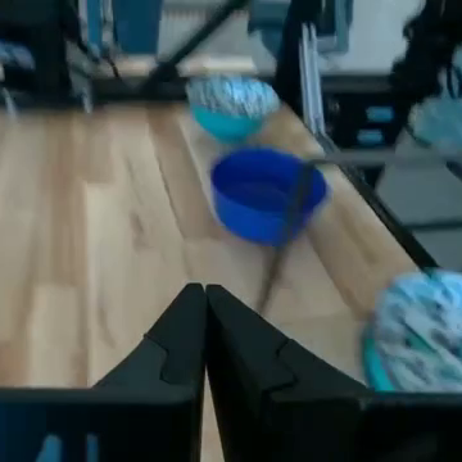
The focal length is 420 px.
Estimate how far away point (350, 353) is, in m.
0.322
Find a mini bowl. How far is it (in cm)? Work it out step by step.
Position in the image: (218, 111)
Opposite edges: (191, 109), (277, 109)
Size in pixels = 277 - 191 = 86 px
Real size ≈ 10.7 cm
Distance = focal length * real size / size in pixels = 420 * 10.7 / 86 = 52.3 cm
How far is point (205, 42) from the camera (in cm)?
59.2
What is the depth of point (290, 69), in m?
0.611
